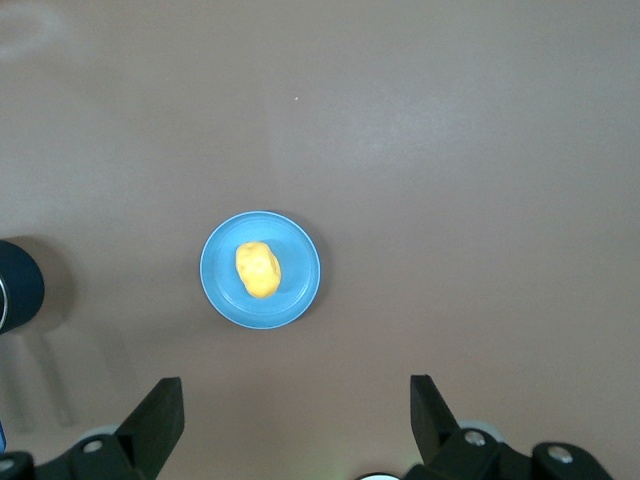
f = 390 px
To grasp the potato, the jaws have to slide left.
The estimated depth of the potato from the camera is 59 cm.
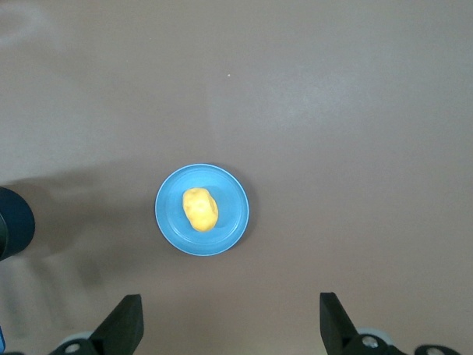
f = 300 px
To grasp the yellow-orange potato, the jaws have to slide left.
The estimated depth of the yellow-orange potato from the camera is 59 cm.
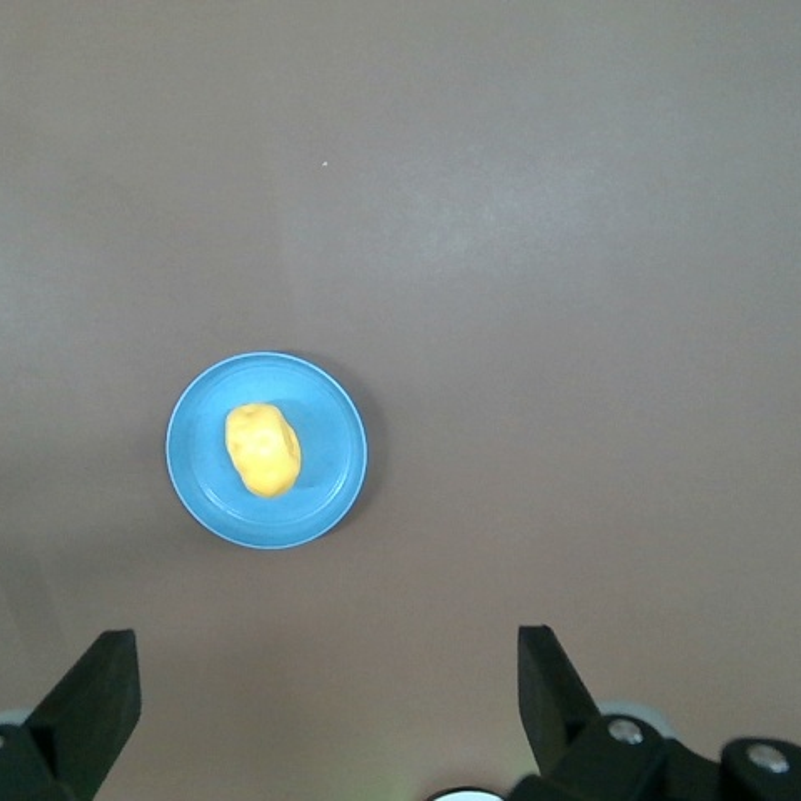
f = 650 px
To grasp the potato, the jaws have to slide left.
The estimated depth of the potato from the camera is 59 cm.
